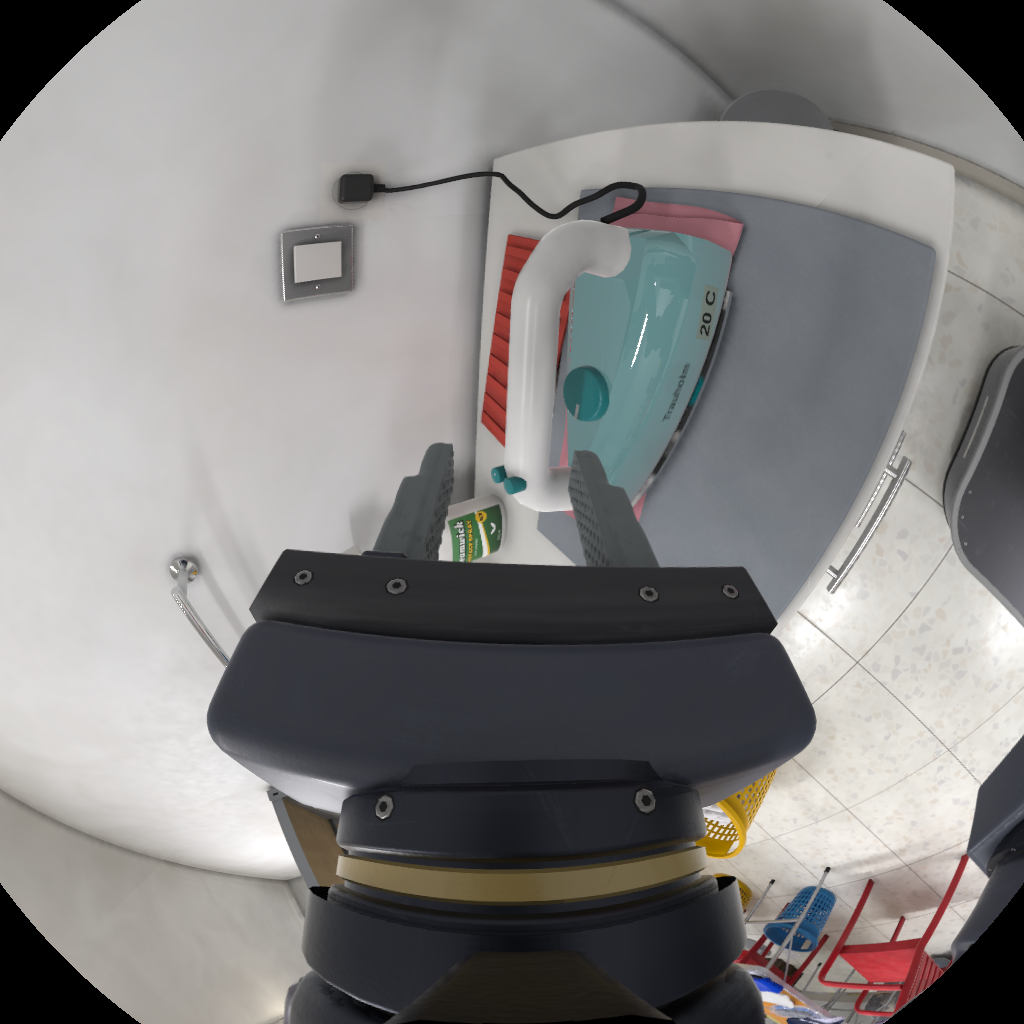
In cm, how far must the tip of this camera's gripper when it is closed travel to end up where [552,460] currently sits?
29.0

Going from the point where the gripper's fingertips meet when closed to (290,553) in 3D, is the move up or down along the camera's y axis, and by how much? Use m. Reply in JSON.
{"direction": "down", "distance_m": 0.029}

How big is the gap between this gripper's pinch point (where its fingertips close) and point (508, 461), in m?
0.093

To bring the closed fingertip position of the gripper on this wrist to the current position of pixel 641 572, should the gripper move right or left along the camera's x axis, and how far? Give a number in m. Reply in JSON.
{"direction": "right", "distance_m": 0.028}

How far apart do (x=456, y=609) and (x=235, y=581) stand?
597mm

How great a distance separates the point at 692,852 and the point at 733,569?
2.54 inches

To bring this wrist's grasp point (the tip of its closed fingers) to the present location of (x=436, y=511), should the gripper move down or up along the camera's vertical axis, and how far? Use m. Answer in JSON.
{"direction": "down", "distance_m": 0.019}

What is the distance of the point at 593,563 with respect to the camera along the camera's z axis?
11.7 centimetres

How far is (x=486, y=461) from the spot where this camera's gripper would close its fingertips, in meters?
0.441

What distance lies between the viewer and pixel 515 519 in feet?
1.885

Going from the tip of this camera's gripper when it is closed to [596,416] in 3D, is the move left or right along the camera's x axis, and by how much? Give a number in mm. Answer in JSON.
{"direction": "right", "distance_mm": 59}

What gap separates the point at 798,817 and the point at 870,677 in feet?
2.848

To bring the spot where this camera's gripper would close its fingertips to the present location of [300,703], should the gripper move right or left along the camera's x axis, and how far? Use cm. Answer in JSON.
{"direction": "left", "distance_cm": 3.3}

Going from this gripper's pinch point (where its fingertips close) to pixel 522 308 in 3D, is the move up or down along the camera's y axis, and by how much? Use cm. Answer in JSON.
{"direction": "up", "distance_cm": 9.2}

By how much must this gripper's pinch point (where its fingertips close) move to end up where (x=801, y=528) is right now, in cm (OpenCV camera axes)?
(20.9, 3.1, 5.7)

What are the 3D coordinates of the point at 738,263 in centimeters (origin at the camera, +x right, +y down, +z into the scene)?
(15.9, -17.5, 19.5)

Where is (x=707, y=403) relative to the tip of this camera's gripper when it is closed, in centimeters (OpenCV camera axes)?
(15.1, -6.4, 9.8)

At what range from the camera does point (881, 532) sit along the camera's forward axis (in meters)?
0.662

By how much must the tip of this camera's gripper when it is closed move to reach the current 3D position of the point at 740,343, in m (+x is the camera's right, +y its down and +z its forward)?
(0.163, -0.101, 0.057)

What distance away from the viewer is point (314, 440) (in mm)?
459
